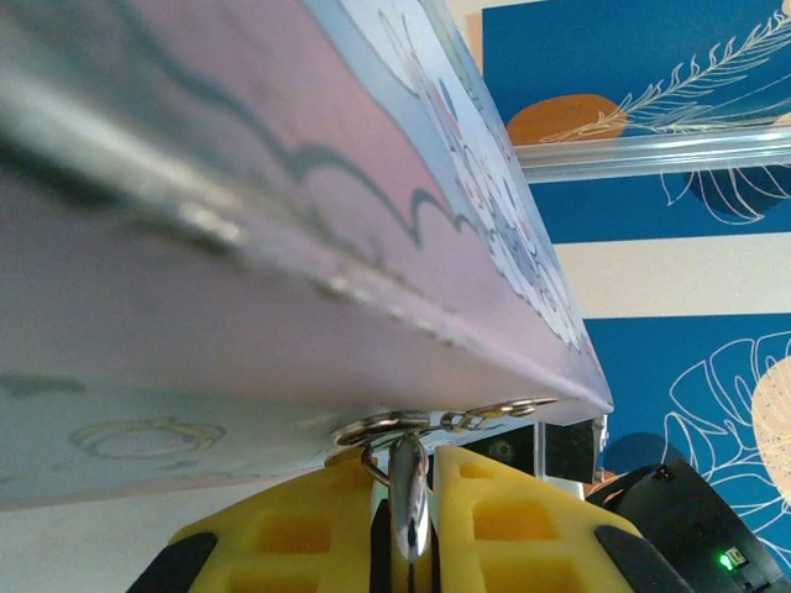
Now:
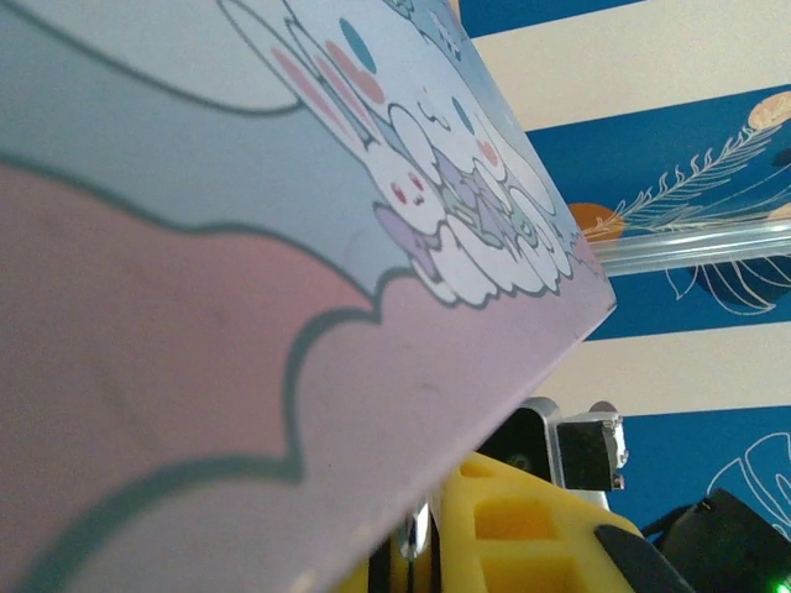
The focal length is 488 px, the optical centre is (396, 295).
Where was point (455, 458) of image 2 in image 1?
moved
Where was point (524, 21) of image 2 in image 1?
out of view
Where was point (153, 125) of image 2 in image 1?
out of view
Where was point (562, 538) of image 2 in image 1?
on the gripper
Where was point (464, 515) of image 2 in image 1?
on the gripper
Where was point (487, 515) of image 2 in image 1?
on the gripper
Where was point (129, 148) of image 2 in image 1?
out of view
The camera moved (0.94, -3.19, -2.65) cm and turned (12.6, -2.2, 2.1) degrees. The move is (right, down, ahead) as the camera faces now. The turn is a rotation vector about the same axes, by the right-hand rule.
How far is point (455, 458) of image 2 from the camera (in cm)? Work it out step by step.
Match in image 1: it moved, so can't triangulate
Depth ≈ 6.7 cm
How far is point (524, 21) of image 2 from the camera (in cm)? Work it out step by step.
Match in image 1: out of view, so can't triangulate
Depth ≈ 39.9 cm
